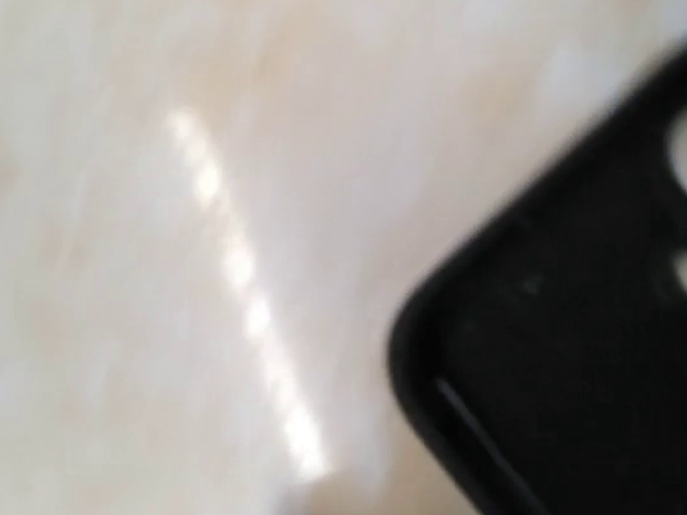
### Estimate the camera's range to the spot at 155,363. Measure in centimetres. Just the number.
11.1

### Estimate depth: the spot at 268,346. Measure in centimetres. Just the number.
10.6

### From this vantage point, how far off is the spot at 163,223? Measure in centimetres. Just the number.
11.2

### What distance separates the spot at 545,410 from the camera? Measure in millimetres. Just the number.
93

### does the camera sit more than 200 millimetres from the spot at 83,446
no

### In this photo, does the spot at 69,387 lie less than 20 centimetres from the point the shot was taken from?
yes

